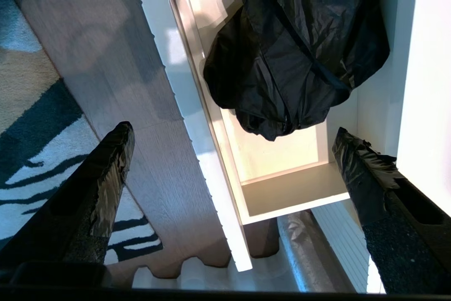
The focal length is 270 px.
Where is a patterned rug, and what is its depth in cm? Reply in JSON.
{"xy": [19, 137], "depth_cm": 64.5}
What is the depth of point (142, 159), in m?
0.71
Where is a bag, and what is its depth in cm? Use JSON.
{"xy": [299, 49], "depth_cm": 23.3}
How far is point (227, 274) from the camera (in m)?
0.91
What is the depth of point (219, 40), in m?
0.27
